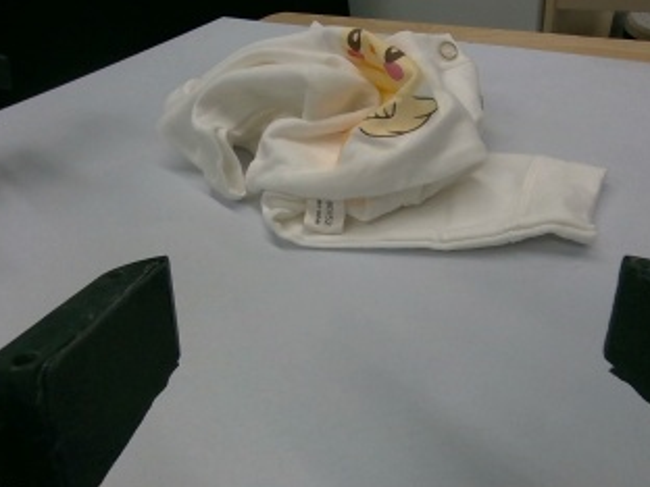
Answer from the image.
Q: Which one's further back, the surface at 90,194 or the garment @ 367,140?
A: surface at 90,194
Q: Need to know the nearer one: the surface at 348,315 or the surface at 561,356.
A: surface at 561,356
Q: Tell me how far into the scene the surface at 284,75 sits, measured from the camera. Report lengths in millimeters. Digits only.
A: 253
Q: Given the surface at 346,246 and the surface at 157,359, return the one farther from the camera.
A: surface at 346,246
Q: Find the distance between the surface at 232,196 and the camera. Report lengths in millimeters. Digits only.
A: 277
